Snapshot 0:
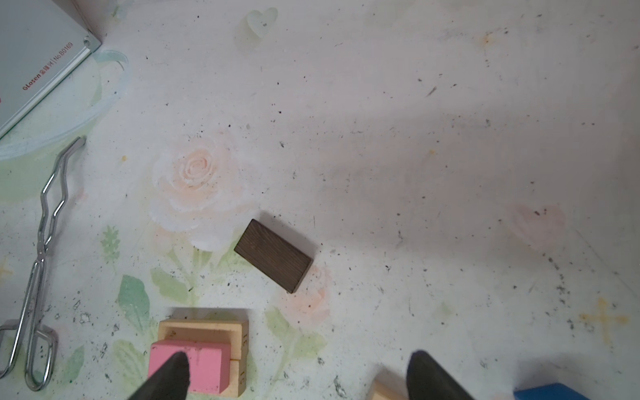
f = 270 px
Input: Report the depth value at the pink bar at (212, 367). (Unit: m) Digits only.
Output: 0.186
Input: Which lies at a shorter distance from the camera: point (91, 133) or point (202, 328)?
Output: point (202, 328)
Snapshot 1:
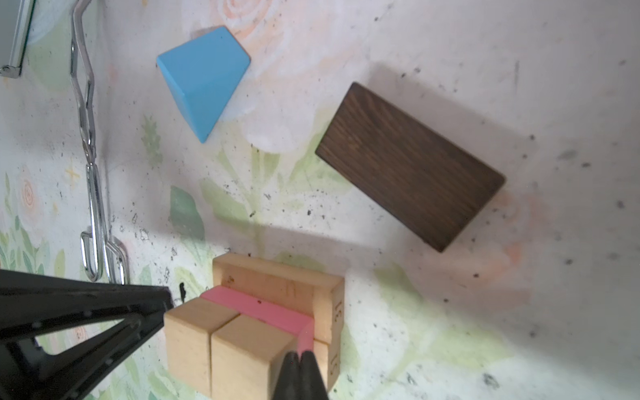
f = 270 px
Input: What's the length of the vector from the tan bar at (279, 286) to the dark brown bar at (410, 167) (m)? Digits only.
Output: 0.078
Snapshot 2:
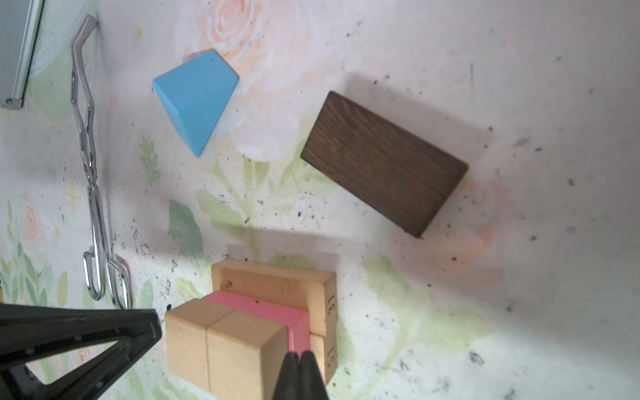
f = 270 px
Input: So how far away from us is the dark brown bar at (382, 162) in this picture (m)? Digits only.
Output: 0.109
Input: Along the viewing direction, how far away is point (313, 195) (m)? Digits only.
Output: 0.139
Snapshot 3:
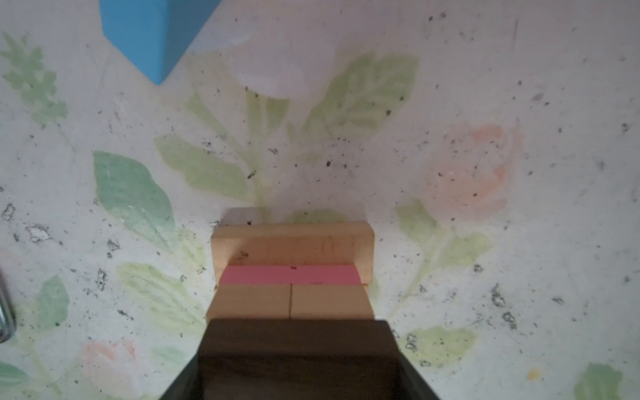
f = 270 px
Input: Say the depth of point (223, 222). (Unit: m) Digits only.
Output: 0.133
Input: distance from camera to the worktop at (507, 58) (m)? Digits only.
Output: 0.124
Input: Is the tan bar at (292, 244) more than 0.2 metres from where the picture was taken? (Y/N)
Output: N
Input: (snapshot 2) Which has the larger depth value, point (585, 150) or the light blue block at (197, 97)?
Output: light blue block at (197, 97)
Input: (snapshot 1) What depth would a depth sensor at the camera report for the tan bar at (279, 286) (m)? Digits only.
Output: 0.129
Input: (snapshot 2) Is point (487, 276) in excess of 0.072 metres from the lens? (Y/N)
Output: Y
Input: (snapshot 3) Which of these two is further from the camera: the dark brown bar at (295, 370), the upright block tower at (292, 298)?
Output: upright block tower
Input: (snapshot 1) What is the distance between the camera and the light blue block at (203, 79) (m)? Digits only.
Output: 0.132
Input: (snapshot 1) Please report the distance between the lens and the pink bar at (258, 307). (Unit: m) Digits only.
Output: 0.126
